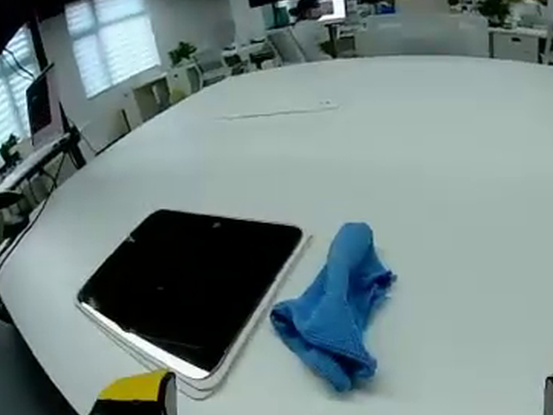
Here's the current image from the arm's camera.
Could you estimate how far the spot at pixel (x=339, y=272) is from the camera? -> The depth is 201 millimetres.
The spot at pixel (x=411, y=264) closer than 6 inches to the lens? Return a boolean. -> false
